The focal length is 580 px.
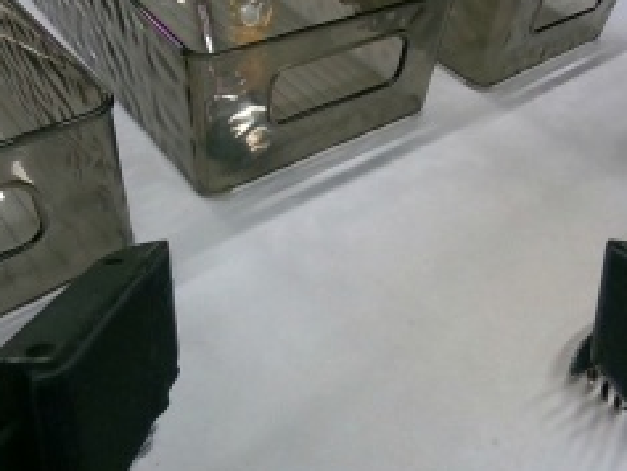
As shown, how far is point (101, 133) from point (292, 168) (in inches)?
4.56

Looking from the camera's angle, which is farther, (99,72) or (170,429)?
(99,72)

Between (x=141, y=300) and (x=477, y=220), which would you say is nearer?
(x=141, y=300)

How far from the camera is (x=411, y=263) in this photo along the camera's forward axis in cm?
26.0

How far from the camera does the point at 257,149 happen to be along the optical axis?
10.73 inches

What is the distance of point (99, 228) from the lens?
227 millimetres

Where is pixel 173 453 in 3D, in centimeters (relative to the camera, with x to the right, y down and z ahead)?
(-4.6, 7.3, 19.4)

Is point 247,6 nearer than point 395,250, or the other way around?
point 395,250

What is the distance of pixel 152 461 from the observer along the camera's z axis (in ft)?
0.628

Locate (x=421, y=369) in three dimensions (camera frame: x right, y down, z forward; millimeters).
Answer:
(43, 52, 222)

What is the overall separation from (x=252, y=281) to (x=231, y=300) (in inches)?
0.52

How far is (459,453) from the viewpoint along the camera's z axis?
0.200m

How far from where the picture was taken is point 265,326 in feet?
0.756

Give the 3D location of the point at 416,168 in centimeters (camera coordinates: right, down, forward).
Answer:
(5.6, -3.6, 30.6)

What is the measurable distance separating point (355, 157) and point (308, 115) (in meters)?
0.042

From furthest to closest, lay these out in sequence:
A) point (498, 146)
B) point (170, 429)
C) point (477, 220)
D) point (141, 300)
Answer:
point (498, 146) → point (477, 220) → point (170, 429) → point (141, 300)

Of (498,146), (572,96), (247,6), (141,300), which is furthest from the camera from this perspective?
(247,6)

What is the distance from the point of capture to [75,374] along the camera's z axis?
0.066 metres

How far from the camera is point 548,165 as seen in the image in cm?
31.8

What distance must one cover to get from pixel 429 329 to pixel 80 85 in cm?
16.5

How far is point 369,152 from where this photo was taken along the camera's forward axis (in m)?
0.312

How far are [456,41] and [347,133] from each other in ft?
0.368
